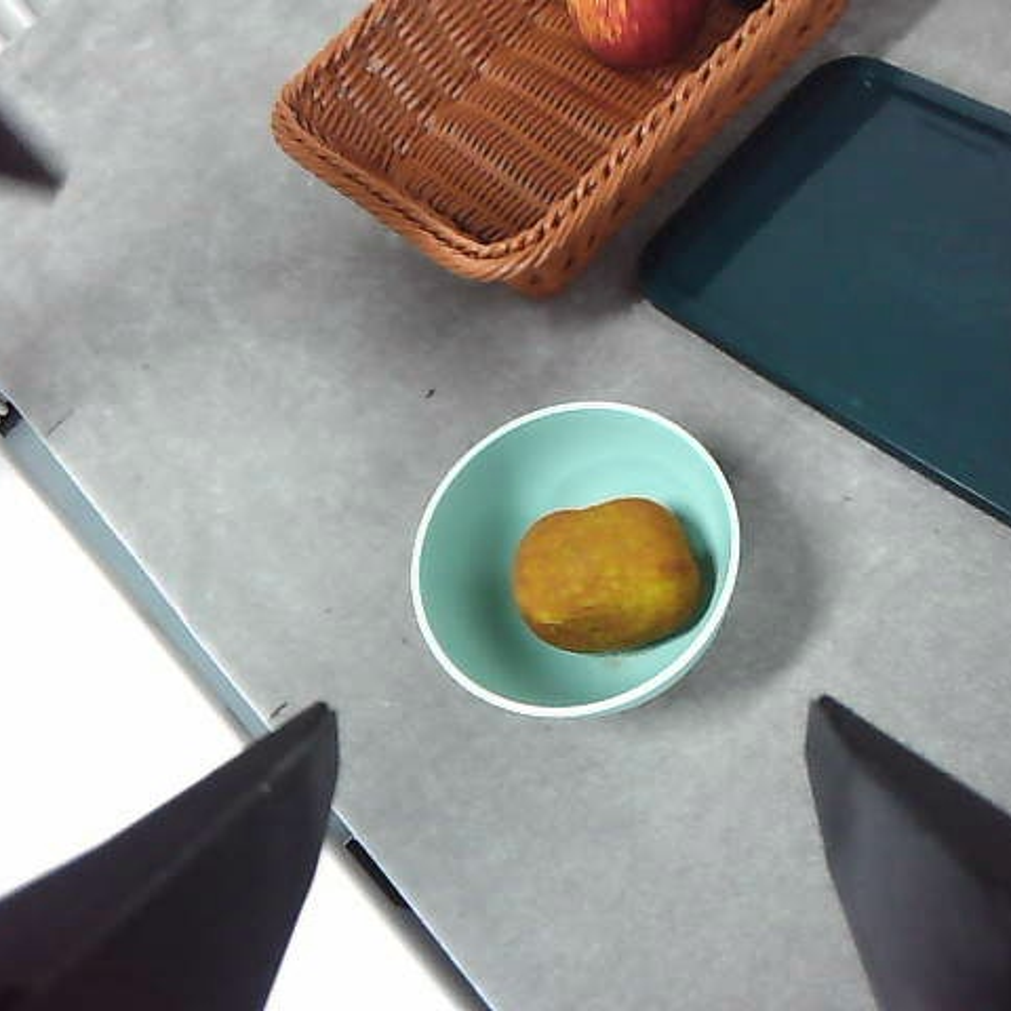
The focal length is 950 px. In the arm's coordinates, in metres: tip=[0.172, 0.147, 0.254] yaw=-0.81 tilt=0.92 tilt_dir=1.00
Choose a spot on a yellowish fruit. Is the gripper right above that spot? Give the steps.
Yellowish fruit: pixel (611, 576)
Where the gripper would land: (770, 919)
Gap right in the picture: about -0.041 m
Gap up in the picture: about 0.109 m
Picture right, in the arm's axes = (cos(yaw), sin(yaw)) = (cos(-0.81), sin(-0.81)) = (0.689, -0.724)
Picture up, in the arm's axes = (-sin(yaw), cos(yaw)) = (0.724, 0.689)
Move = gap right * picture right + gap up * picture up = -0.041 * (0.689, -0.724) + 0.109 * (0.724, 0.689) = (0.051, 0.105) m
New position = tip + move = (0.172, 0.147) + (0.051, 0.105) = (0.223, 0.252) m
Distance to move = sqrt(0.051^2 + 0.105^2) = 0.117 m
Lined up (within 0.02 m)? 0.117 >= 0.02, so no
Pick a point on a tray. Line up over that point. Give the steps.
Tray: pixel (976, 316)
Where the gripper would land: (770, 919)
Gap right in the picture: about 0.105 m
Gap up in the picture: about 0.222 m
Picture right, in the arm's axes = (cos(yaw), sin(yaw)) = (cos(-0.81), sin(-0.81)) = (0.689, -0.724)
Picture up, in the arm's axes = (-sin(yaw), cos(yaw)) = (0.724, 0.689)
Move = gap right * picture right + gap up * picture up = 0.105 * (0.689, -0.724) + 0.222 * (0.724, 0.689) = (0.233, 0.077) m
New position = tip + move = (0.172, 0.147) + (0.233, 0.077) = (0.405, 0.224) m
Distance to move = sqrt(0.233^2 + 0.077^2) = 0.245 m
Lined up already (within 0.02 m)? 0.245 >= 0.02, so no
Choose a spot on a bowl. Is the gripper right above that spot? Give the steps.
Bowl: pixel (460, 571)
Where the gripper would land: (770, 919)
Gap right in the picture: about -0.103 m
Gap up in the picture: about 0.122 m
Picture right, in the arm's axes = (cos(yaw), sin(yaw)) = (cos(-0.81), sin(-0.81)) = (0.689, -0.724)
Picture up, in the arm's axes = (-sin(yaw), cos(yaw)) = (0.724, 0.689)
Move = gap right * picture right + gap up * picture up = -0.103 * (0.689, -0.724) + 0.122 * (0.724, 0.689) = (0.017, 0.159) m
New position = tip + move = (0.172, 0.147) + (0.017, 0.159) = (0.189, 0.306) m
Distance to move = sqrt(0.017^2 + 0.159^2) = 0.160 m
Lined up (within 0.02 m)? 0.160 >= 0.02, so no
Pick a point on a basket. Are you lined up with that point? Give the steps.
Basket: pixel (493, 127)
Where the gripper would land: (770, 919)
Gap right in the picture: about -0.104 m
Gap up in the picture: about 0.384 m
Picture right, in the arm's axes = (cos(yaw), sin(yaw)) = (cos(-0.81), sin(-0.81)) = (0.689, -0.724)
Picture up, in the arm's axes = (-sin(yaw), cos(yaw)) = (0.724, 0.689)
Move = gap right * picture right + gap up * picture up = -0.104 * (0.689, -0.724) + 0.384 * (0.724, 0.689) = (0.206, 0.340) m
New position = tip + move = (0.172, 0.147) + (0.206, 0.340) = (0.378, 0.487) m
Distance to move = sqrt(0.206^2 + 0.340^2) = 0.398 m
Lined up (within 0.02 m)? 0.398 >= 0.02, so no
